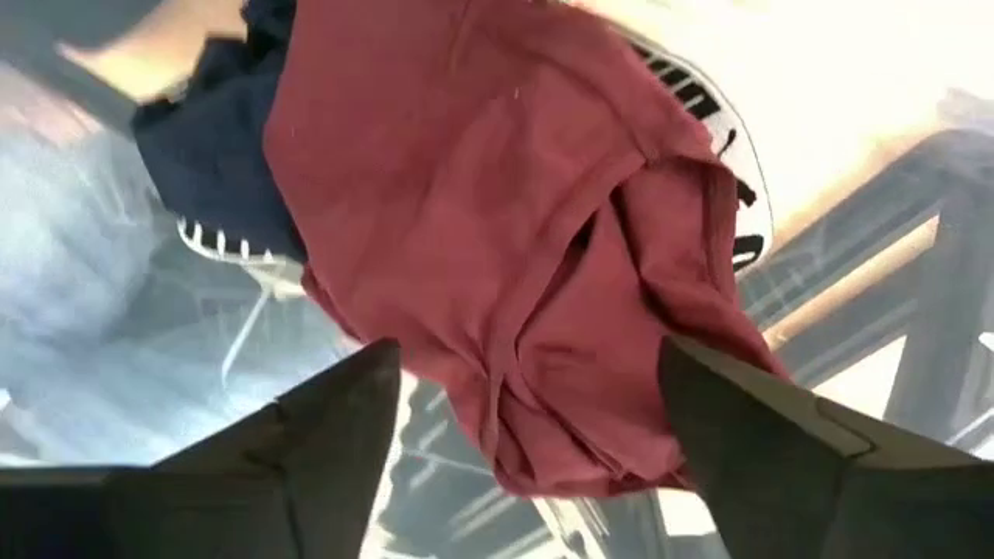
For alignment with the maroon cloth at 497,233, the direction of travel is left.
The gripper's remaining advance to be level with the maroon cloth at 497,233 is 1 inch.
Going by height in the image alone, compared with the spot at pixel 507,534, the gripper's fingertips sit higher.
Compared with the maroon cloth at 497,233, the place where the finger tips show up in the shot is lower.
